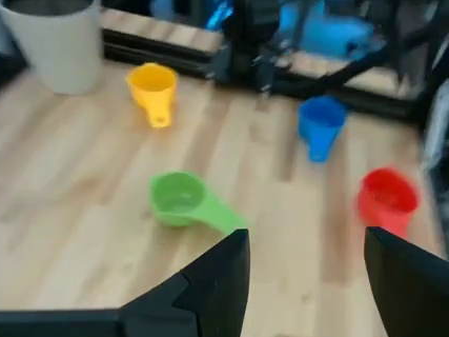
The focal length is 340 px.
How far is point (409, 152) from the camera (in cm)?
63.6
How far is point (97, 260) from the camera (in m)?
0.400
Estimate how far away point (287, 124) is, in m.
0.623
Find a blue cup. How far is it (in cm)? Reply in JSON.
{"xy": [322, 112], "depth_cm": 60.2}
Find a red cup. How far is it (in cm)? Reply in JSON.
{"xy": [394, 200], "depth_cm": 51.4}
